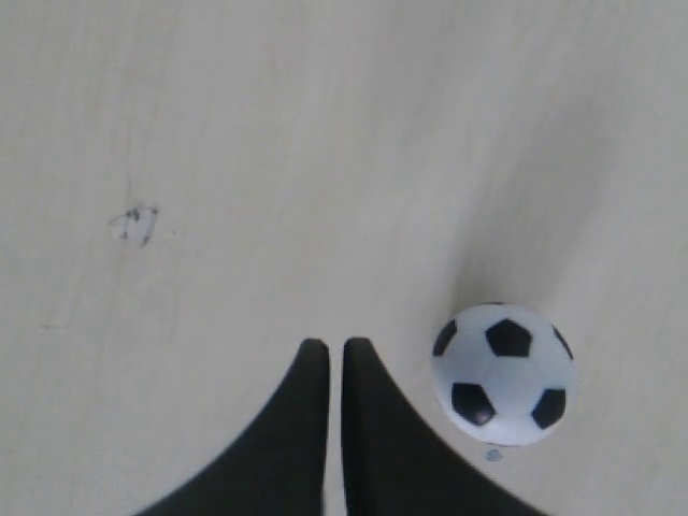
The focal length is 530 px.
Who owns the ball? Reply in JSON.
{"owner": null, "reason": "can't tell from the photo"}

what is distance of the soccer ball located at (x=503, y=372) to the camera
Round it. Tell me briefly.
About 12 centimeters.

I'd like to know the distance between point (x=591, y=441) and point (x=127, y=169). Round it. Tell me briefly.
About 16 centimeters apart.

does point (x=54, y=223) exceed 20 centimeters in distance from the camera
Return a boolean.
False

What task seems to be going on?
Possibly reaching to pick something up

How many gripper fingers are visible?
Two fingers

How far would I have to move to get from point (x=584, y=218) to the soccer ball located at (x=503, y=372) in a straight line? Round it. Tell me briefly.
It's about 5 centimeters.

